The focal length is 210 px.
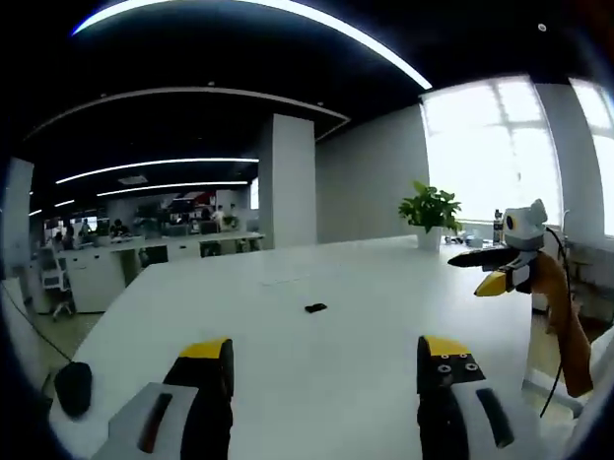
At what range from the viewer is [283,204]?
10.214 feet

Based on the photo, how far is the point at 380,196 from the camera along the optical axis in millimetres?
2901

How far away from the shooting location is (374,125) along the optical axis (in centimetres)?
285.7

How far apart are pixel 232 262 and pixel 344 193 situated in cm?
299.0

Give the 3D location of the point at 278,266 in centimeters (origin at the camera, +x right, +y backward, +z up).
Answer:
(-10.6, -75.8, -13.3)

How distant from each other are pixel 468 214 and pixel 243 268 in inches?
94.74

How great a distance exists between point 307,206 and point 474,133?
265.4 cm

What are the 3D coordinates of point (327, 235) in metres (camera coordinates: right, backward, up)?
(0.402, -4.058, -0.115)

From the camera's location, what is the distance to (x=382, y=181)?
2.84 m

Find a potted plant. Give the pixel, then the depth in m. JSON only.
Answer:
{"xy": [431, 208], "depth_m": 0.940}

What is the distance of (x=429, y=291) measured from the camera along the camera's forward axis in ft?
1.39

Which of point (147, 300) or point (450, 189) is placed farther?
point (450, 189)

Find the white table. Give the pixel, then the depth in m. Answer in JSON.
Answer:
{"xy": [319, 390], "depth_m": 0.174}

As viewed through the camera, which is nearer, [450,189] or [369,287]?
[369,287]

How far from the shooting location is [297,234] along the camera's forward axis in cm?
327.6

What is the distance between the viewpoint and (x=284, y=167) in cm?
306.3

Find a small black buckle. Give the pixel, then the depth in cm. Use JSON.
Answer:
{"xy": [315, 308], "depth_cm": 38.5}

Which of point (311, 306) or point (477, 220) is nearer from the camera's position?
point (311, 306)

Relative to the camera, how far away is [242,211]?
5263mm

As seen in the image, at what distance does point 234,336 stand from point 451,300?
0.43 meters
